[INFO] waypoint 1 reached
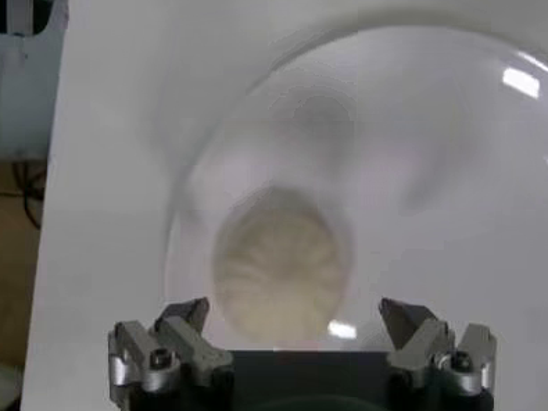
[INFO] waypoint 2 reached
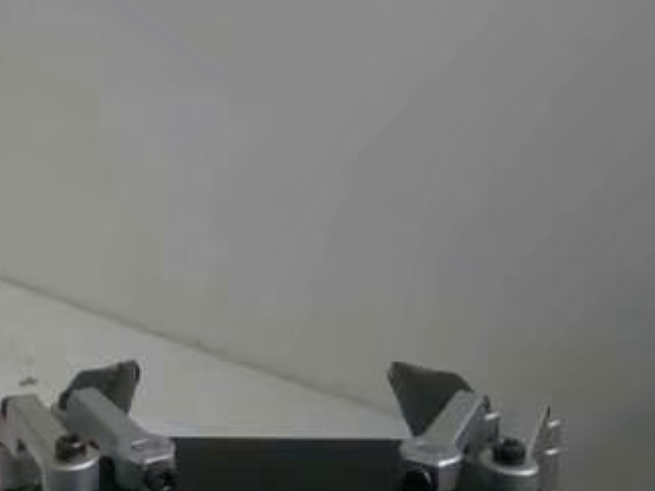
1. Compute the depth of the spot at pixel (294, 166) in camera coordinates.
54.4cm
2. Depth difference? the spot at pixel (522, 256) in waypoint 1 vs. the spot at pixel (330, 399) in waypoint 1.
16.6cm
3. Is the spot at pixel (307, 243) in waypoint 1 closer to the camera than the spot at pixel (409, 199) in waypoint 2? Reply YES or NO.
YES
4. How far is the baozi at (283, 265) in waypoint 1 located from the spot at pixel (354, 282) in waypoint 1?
4.9cm
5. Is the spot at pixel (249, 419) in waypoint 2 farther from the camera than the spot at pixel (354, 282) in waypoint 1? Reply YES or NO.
YES
